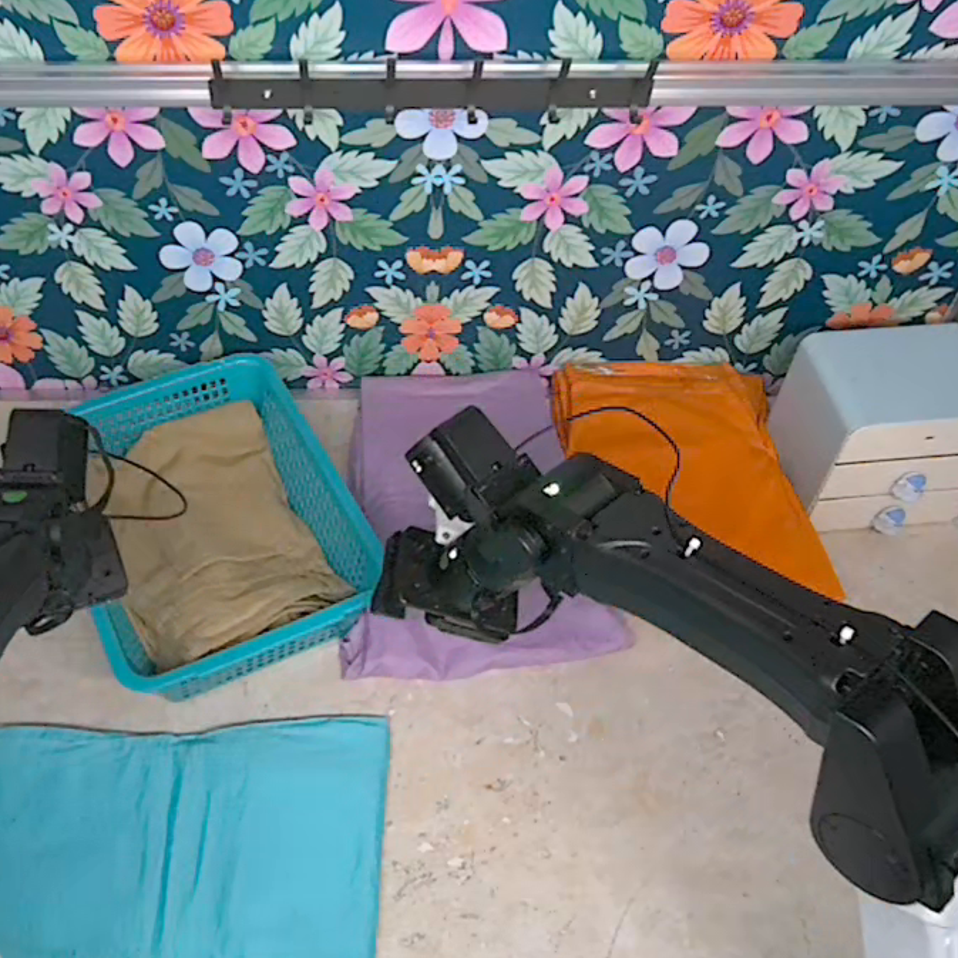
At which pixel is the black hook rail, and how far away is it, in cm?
(390, 93), 94.0 cm
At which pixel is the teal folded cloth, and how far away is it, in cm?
(235, 867), 86.2 cm
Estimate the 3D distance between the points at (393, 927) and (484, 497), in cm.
38.8
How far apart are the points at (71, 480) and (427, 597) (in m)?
0.277
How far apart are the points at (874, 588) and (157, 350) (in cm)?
82.0
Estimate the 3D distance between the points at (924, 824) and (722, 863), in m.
0.414
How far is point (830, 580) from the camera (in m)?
1.046
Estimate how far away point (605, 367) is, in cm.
123.5
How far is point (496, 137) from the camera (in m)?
1.017
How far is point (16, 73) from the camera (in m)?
0.954
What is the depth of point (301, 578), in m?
1.000
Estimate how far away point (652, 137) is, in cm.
101.8
